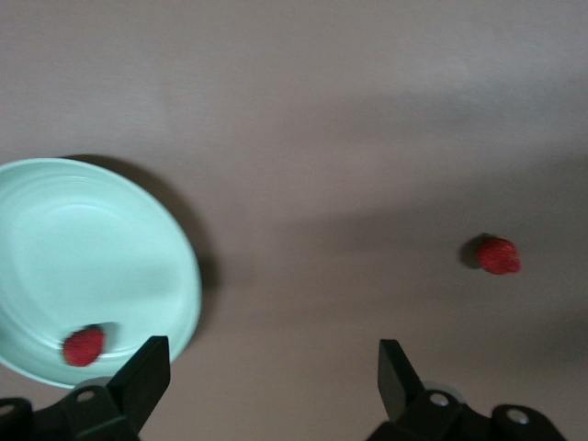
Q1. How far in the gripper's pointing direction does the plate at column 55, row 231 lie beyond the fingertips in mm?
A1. Approximately 128 millimeters.

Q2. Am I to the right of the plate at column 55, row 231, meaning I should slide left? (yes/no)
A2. Yes.

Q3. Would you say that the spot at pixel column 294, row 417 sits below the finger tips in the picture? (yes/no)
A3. Yes.

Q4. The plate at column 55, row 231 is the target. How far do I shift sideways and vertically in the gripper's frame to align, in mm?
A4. Left: 187 millimeters; up: 46 millimeters.

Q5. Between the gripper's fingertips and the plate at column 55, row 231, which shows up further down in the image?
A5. The gripper's fingertips.

